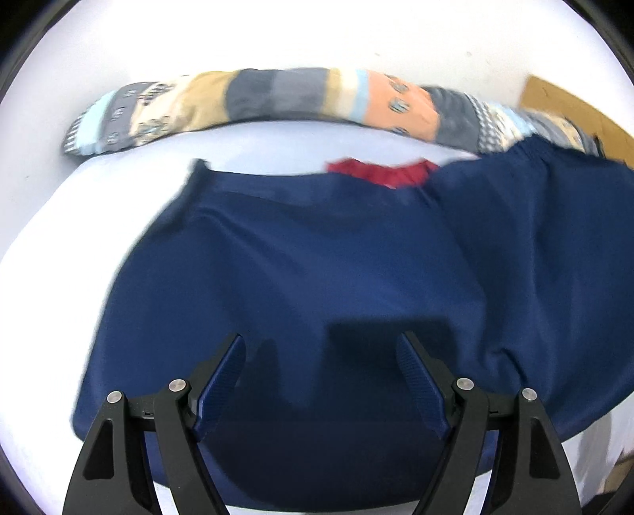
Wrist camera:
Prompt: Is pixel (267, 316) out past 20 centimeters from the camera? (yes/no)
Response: no

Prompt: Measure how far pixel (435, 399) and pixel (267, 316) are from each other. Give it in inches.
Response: 4.0 inches

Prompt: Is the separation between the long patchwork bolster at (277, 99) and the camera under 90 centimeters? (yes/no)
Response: yes

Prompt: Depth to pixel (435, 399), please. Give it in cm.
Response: 6.6 centimeters

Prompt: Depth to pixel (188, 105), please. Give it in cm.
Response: 35.7 centimeters

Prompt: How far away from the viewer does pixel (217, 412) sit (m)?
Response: 0.071 meters

